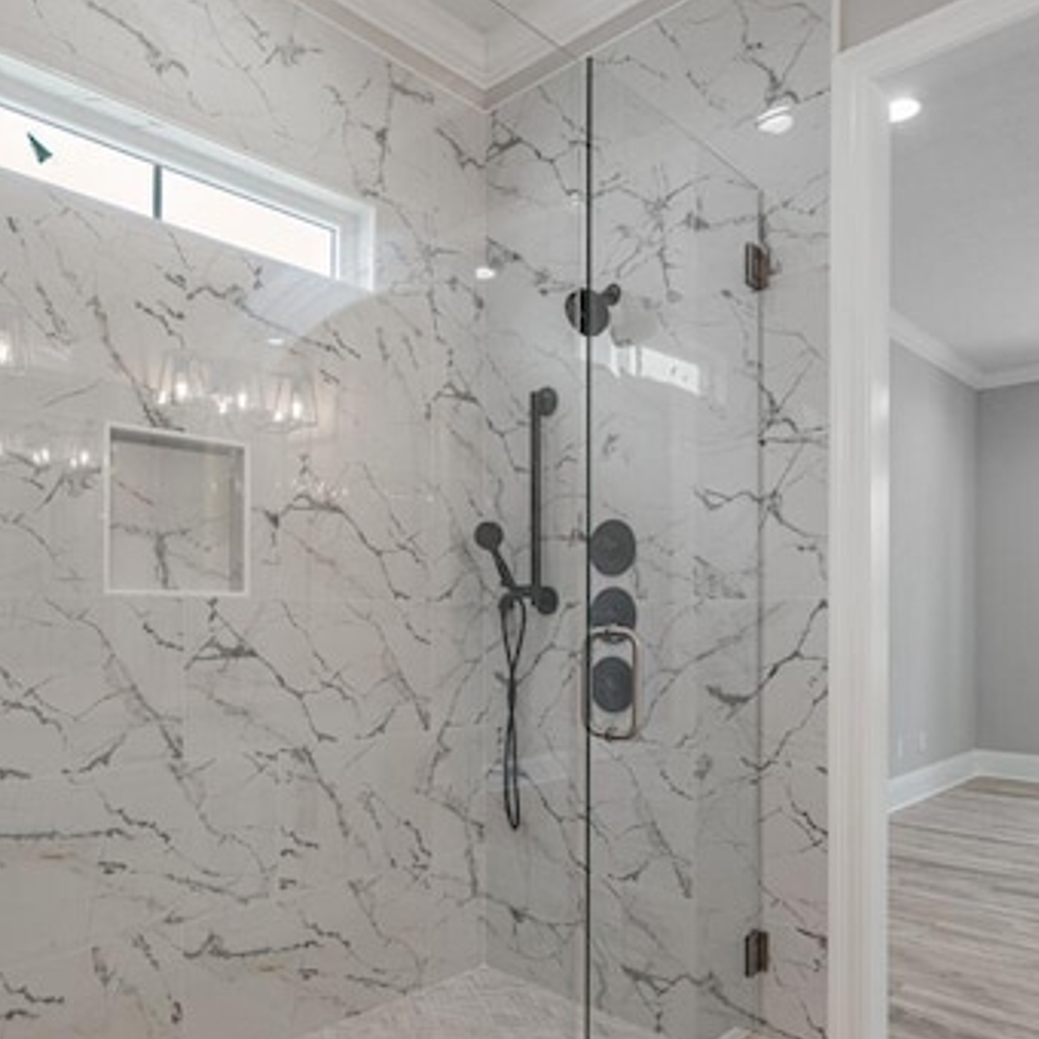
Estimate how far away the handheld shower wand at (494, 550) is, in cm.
247.9
